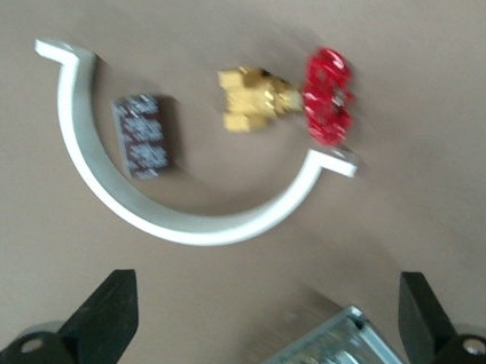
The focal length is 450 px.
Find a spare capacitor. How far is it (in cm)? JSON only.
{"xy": [144, 135], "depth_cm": 25.8}
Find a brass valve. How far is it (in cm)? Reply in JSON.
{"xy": [282, 99], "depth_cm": 24.2}
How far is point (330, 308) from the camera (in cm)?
29.6
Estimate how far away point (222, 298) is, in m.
0.30
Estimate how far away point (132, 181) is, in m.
0.29
